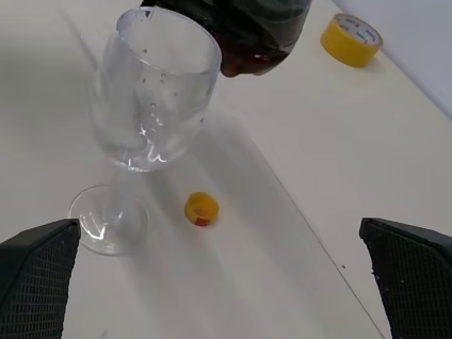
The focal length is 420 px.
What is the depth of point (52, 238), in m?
0.088
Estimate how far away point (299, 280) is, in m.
0.373
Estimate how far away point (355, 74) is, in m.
0.652
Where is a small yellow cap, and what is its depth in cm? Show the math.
Location: (202, 211)
Edge pixels: (184, 209), (219, 209)
Size in the image = 219 − 184 = 35 px
Real size ≈ 3.1 cm
Depth = focal length × real size ÷ size in the image = 420 × 3.1 ÷ 35 = 37.2 cm
